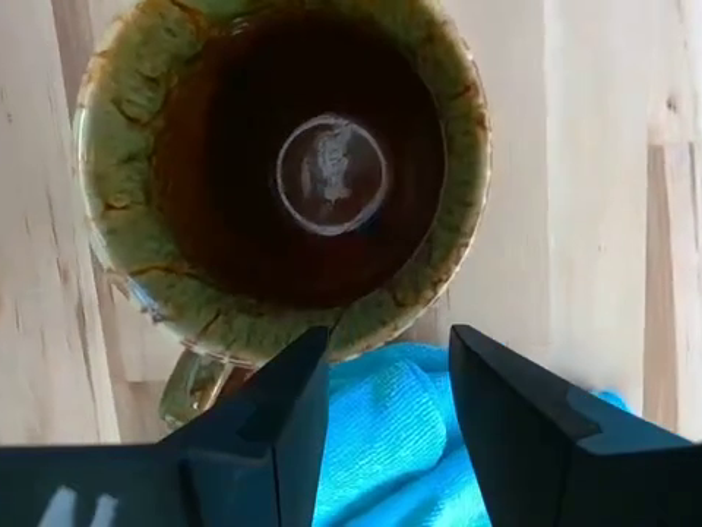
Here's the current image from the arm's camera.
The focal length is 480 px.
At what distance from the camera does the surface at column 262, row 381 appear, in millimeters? Around 76mm.
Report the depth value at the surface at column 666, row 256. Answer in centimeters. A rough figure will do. Around 22cm.
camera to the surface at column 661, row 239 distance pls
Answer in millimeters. Around 217mm.
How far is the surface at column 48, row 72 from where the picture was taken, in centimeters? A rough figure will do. Around 22cm.
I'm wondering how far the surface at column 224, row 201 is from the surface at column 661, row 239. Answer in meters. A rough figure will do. Around 0.19m.
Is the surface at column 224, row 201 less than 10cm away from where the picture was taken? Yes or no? No.
